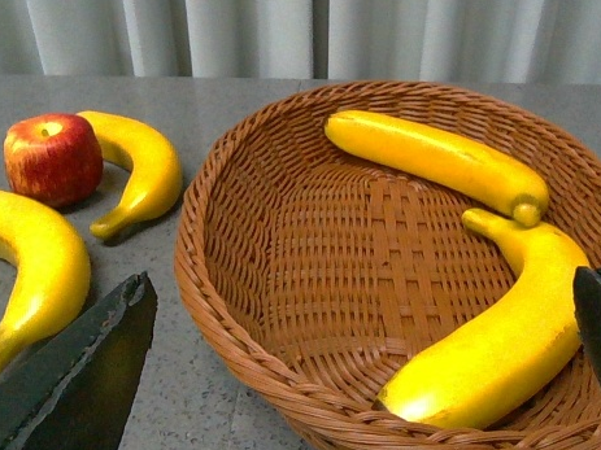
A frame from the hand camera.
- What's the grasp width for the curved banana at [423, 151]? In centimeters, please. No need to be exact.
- approx. 4 cm
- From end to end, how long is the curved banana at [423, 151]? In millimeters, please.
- approx. 170 mm
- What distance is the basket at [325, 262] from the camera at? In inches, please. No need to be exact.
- approx. 13 in
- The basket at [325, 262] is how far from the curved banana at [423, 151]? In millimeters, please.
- approx. 118 mm
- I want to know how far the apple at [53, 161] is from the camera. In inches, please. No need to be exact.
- approx. 14 in
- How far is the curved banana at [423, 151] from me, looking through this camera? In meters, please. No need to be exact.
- approx. 0.38 m
